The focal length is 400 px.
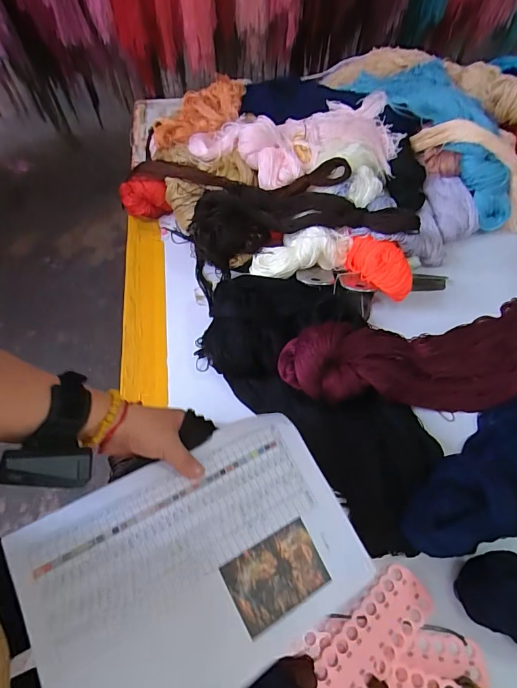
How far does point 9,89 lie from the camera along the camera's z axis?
4.837ft

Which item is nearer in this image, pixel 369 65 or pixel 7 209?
pixel 369 65

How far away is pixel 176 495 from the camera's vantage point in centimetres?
40.8

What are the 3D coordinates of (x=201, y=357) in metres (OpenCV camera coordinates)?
(-0.079, 0.020, 0.569)

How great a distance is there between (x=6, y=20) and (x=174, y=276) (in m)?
1.249

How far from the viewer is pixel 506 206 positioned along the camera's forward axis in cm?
65.0

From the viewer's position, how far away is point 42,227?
152.9 centimetres

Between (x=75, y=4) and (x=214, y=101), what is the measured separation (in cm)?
77.6

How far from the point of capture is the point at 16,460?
0.328 metres

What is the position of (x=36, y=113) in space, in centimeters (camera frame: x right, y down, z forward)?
(-86.9, -90.3, 158.5)

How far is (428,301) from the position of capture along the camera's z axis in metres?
0.618

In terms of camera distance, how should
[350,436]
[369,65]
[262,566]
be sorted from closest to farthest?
[262,566]
[350,436]
[369,65]

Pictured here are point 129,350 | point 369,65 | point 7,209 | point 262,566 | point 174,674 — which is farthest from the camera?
point 7,209

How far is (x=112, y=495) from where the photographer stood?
39.7 centimetres

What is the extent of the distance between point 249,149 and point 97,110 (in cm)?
129.2

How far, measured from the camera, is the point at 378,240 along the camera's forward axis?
57.7 centimetres

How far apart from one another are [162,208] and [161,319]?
19.8 centimetres

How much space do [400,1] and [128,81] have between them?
2.988ft

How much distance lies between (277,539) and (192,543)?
0.085 meters

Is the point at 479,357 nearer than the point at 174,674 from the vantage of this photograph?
No

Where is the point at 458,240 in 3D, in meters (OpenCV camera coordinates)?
(0.329, -0.171, 0.665)

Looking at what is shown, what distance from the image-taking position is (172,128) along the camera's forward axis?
68.6cm

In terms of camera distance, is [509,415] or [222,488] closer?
[222,488]
